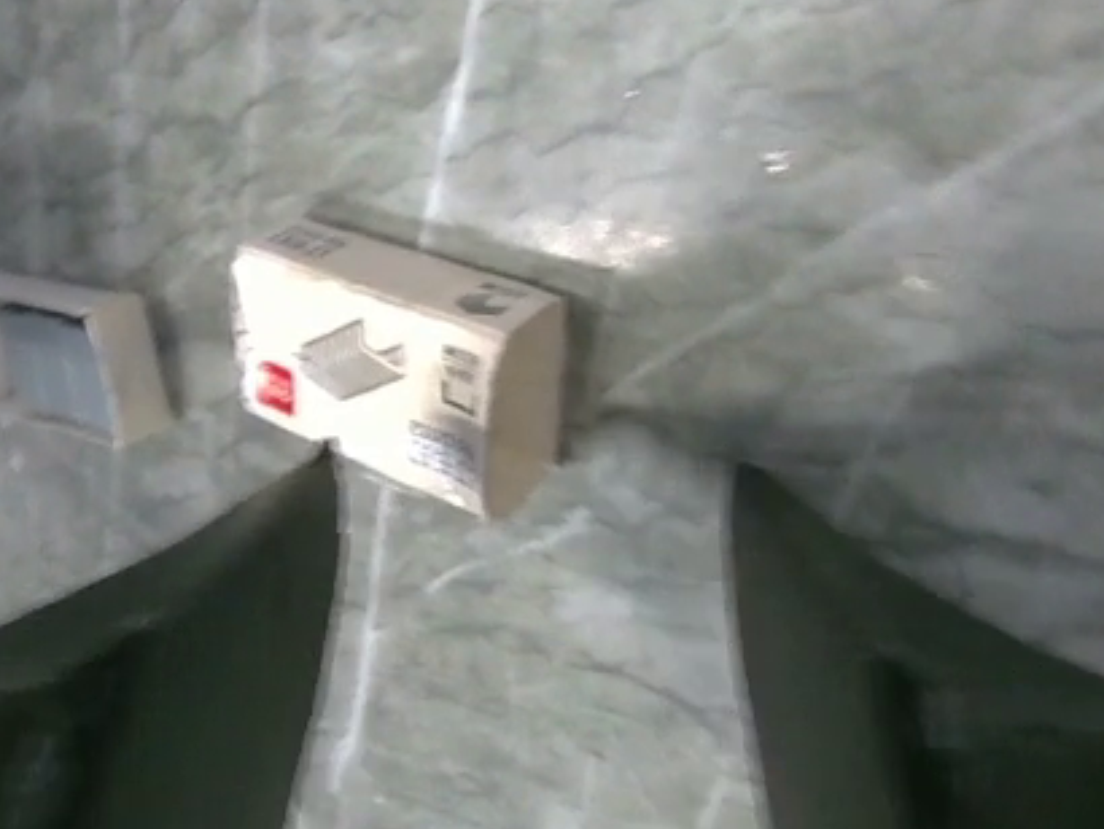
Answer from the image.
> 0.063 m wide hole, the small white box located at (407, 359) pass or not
yep
